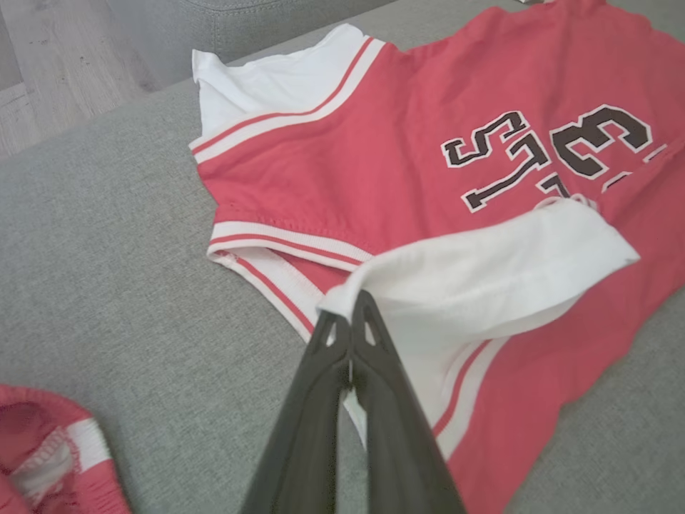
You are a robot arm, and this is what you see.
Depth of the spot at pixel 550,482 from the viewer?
14 cm
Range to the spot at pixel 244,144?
20 cm
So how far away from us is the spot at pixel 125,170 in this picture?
22 cm
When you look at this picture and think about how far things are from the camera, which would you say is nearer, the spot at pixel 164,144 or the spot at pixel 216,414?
the spot at pixel 216,414
